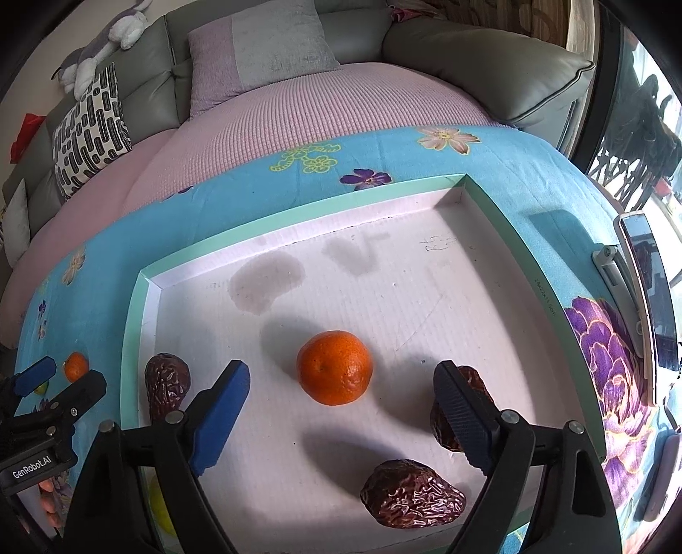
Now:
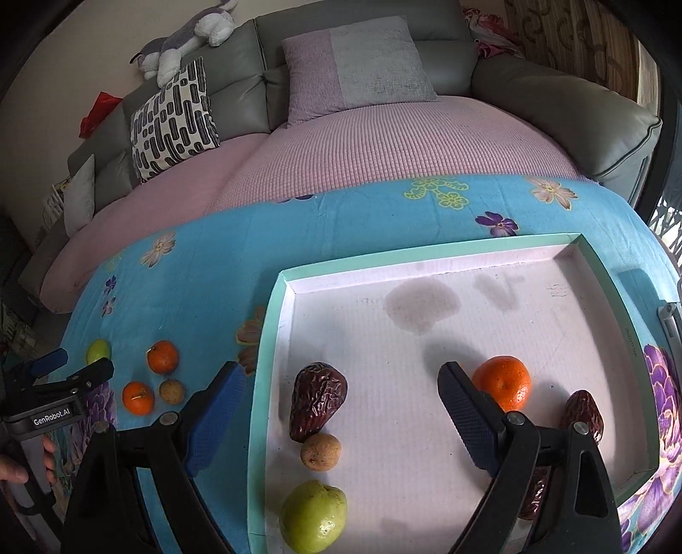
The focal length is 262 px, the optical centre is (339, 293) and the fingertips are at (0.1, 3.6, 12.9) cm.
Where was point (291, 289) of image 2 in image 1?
[155, 285]
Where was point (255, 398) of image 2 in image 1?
[121, 394]
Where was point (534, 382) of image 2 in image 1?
[395, 358]
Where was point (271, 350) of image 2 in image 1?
[134, 349]
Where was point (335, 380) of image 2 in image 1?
[169, 369]
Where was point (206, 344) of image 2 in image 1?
[105, 349]
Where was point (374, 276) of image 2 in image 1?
[220, 259]
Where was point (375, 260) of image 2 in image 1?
[216, 242]
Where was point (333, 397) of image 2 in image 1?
[170, 386]
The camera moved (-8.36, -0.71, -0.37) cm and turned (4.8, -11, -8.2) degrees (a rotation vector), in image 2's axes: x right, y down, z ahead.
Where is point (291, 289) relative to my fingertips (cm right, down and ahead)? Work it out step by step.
Match in image 1: (155, 285)
Lens distortion: too large to triangulate
Estimated depth ≈ 22.9 cm
Right of the camera = (x - centre x) * depth / focal length = (291 - 339) * 22.9 / 262 = -4.2 cm
Down from the camera = (y - centre y) * depth / focal length = (289 - 293) * 22.9 / 262 = -0.3 cm
Offset = (right, down, depth) - fingertips = (-4.2, -0.3, 22.9) - (0.1, 3.6, 12.9) = (-4.3, -3.9, 10.0) cm
Between the fingers? no
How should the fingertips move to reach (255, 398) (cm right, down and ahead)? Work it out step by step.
Match in image 1: (121, 394)
Lens distortion: too large to triangulate
Estimated depth ≈ 15.5 cm
Right of the camera ≈ -5.5 cm
Down from the camera ≈ 6.9 cm
Offset = (right, down, depth) - fingertips = (-5.5, 6.9, 15.5) - (0.1, 3.6, 12.9) = (-5.6, 3.3, 2.6) cm
Between the fingers? no
